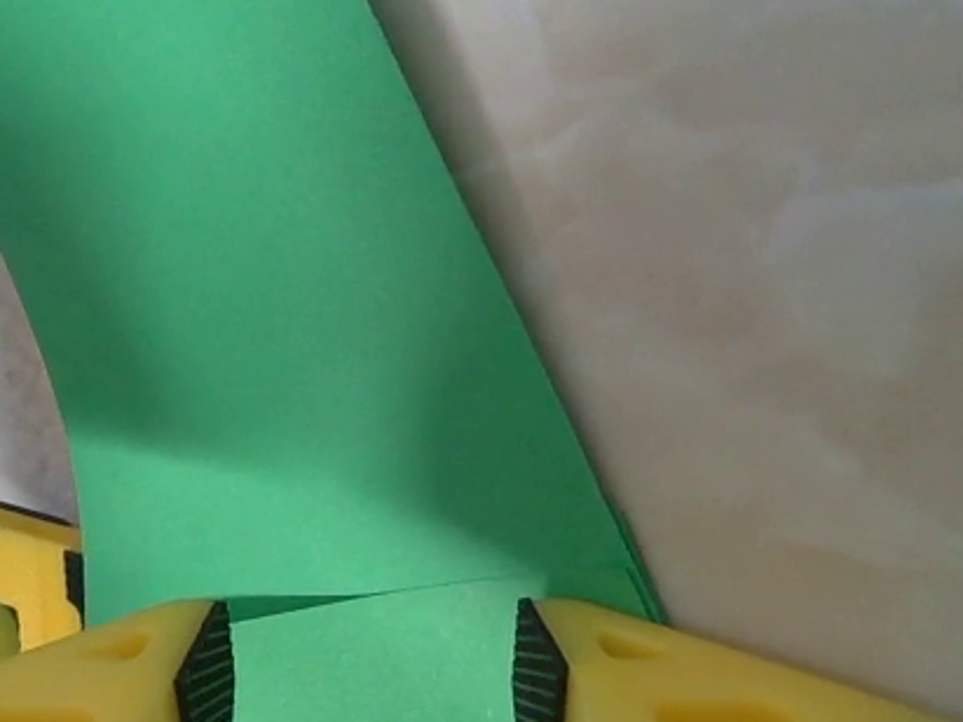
the green paper at (x=310, y=402) in-plane gripper correction	0.3 inches left; 0.5 inches up
remaining stroke from the jaw tips to the green paper at (x=310, y=402)	1.1 inches
